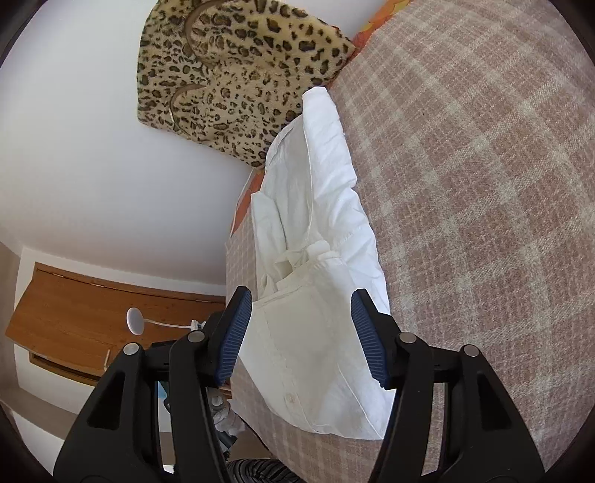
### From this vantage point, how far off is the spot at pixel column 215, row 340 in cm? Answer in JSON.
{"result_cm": 7.4}

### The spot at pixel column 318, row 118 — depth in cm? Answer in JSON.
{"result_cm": 24.9}

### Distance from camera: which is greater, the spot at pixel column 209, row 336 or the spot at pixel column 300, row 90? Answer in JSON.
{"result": "spot at pixel column 300, row 90"}

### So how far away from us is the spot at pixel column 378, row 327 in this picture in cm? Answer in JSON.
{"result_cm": 7.8}

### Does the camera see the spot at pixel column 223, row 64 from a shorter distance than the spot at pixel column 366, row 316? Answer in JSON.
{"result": false}

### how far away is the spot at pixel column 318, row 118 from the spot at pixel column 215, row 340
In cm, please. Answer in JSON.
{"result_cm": 25.7}

